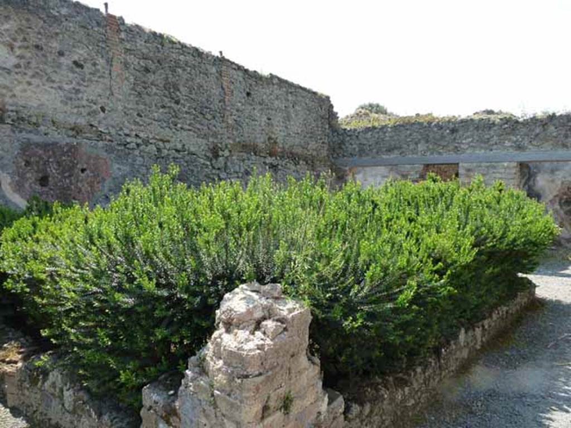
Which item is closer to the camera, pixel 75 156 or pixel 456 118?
pixel 75 156

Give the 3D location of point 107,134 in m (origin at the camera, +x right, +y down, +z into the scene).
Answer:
(-3.21, -1.45, 8.28)

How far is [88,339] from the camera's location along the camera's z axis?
304 centimetres

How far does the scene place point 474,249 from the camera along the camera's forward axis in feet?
13.2

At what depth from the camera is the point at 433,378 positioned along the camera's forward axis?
394 centimetres

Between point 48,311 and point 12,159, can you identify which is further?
point 12,159

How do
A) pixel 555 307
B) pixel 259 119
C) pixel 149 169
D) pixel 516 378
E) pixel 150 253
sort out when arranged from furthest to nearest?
pixel 259 119, pixel 149 169, pixel 555 307, pixel 516 378, pixel 150 253

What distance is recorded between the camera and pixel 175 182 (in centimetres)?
939

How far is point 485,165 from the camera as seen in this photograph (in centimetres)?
1134

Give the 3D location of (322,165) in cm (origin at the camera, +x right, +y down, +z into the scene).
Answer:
(111, -146, 1365)

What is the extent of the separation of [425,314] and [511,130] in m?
9.42

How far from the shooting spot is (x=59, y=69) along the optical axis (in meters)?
7.63

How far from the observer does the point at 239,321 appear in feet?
7.82

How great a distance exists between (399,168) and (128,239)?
1026cm

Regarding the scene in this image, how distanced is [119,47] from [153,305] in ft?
23.0

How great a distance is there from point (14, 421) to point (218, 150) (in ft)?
24.5

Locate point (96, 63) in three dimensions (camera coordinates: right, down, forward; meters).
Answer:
(-3.35, -2.66, 8.11)

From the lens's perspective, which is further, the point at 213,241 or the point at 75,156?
the point at 75,156

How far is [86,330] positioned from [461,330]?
11.1 ft

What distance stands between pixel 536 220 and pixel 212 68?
23.8 ft

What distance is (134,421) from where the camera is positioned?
2916 millimetres

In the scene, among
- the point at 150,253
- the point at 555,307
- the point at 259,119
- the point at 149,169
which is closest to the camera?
the point at 150,253

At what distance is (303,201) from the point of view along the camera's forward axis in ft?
15.2
